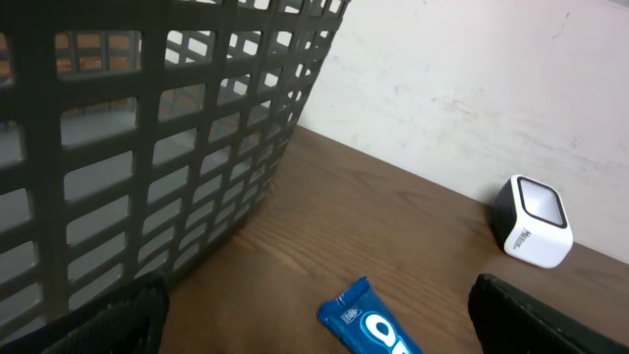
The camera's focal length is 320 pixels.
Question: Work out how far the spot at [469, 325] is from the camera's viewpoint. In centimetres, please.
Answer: 34 centimetres

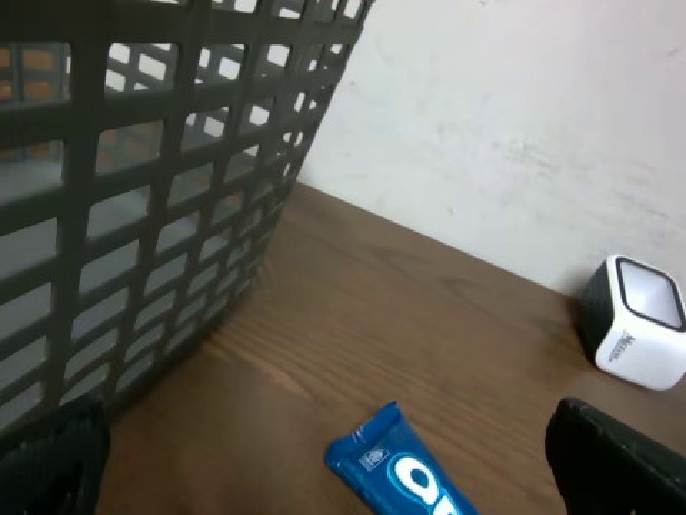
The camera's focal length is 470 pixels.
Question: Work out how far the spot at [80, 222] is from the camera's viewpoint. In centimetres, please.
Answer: 13 centimetres

